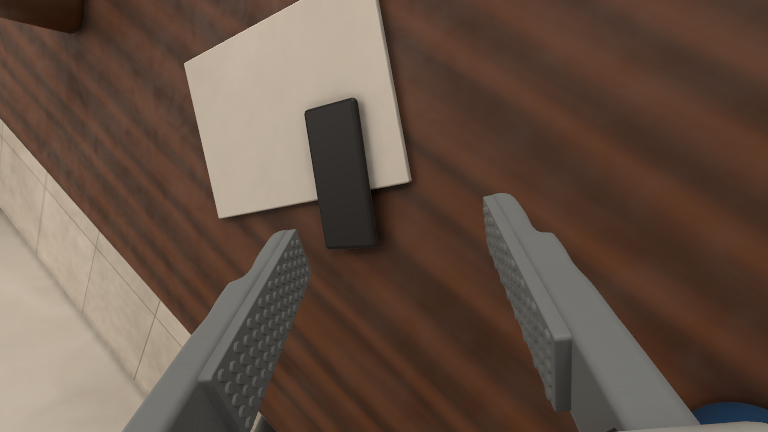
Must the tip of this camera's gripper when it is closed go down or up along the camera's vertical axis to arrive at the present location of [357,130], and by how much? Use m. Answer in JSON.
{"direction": "up", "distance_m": 0.083}

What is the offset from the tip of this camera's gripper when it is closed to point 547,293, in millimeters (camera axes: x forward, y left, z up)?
(-66, -33, -11)

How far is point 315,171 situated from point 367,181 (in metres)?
0.057

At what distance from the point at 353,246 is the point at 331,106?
13.3 cm

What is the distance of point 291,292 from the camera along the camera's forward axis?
127mm

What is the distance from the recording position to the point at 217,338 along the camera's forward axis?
0.292 feet

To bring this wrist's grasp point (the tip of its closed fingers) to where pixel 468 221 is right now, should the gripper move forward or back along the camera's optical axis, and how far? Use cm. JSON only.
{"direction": "forward", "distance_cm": 16.4}

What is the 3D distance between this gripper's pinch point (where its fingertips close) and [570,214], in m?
0.187

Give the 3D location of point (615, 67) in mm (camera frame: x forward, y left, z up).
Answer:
(247, -158, 101)

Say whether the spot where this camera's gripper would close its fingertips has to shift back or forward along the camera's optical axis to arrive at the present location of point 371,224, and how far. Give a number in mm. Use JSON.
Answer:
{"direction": "forward", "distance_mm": 189}

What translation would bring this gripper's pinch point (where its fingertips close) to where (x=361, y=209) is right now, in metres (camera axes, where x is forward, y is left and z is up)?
(0.190, 0.024, 0.012)

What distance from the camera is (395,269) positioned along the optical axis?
350 mm

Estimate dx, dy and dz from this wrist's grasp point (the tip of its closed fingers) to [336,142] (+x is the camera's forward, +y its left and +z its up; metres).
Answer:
(0.191, 0.048, 0.074)

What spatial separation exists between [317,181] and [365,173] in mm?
54

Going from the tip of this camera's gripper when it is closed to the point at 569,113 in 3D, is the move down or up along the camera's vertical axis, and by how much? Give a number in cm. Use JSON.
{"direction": "up", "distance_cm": 8.1}

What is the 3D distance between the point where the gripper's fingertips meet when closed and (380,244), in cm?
20.9

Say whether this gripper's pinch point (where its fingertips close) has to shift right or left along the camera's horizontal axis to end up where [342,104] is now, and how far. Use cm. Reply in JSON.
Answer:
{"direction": "left", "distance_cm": 4.1}

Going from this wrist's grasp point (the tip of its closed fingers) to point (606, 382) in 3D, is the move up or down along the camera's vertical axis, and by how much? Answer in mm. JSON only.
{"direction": "down", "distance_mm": 21}

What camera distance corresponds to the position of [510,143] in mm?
285

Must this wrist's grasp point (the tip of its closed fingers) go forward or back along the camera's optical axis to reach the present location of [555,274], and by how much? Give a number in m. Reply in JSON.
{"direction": "back", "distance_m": 0.062}
